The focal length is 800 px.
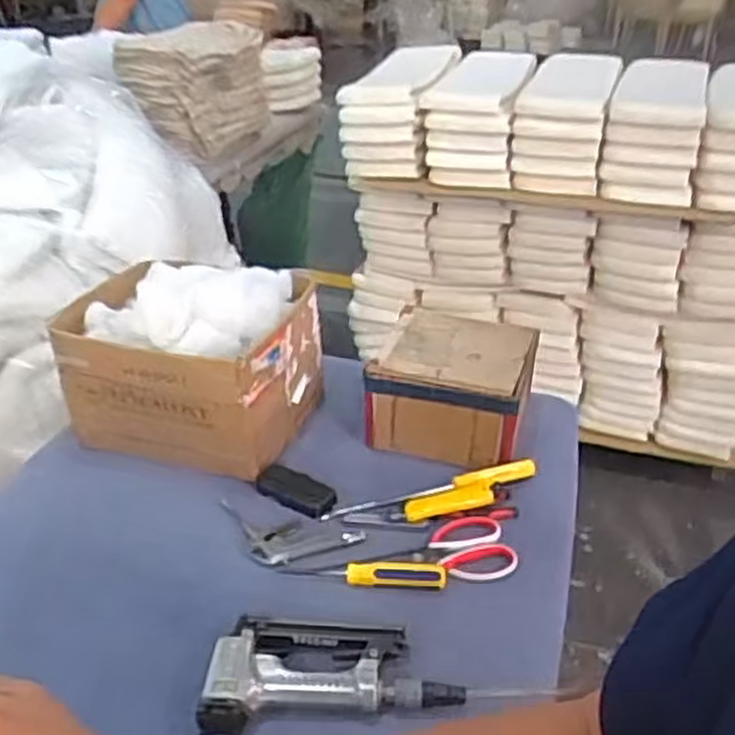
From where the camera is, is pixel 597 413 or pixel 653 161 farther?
pixel 597 413

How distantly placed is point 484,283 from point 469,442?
1.112 m

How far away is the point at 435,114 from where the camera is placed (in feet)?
6.227

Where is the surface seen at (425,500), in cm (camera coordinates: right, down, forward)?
(7.6, 17.2, 103.6)

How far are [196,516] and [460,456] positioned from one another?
1.229ft

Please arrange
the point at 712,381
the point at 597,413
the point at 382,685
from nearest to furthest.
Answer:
the point at 382,685 < the point at 712,381 < the point at 597,413

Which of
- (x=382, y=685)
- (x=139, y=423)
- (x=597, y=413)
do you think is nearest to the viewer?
(x=382, y=685)

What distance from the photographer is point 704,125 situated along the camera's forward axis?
5.550ft

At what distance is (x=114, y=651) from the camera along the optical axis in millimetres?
850

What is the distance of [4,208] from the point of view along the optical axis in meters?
1.636

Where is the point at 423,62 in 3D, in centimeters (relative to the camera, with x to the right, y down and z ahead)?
(15.5, -83.4, 221.0)

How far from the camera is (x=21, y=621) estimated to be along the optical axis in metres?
0.863

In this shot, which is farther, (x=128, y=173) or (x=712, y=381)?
(x=712, y=381)

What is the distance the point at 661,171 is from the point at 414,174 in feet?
1.908

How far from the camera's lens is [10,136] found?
1.707m

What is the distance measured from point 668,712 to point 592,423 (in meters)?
2.018

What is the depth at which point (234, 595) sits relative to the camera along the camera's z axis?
2.953 feet

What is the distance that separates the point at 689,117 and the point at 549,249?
456 millimetres

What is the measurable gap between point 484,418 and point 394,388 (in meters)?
0.133

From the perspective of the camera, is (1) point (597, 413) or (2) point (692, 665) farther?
(1) point (597, 413)

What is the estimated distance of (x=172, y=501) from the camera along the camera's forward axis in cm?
102.8

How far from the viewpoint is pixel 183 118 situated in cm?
233.0

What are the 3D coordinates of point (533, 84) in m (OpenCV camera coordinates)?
(0.374, -0.636, 1.811)
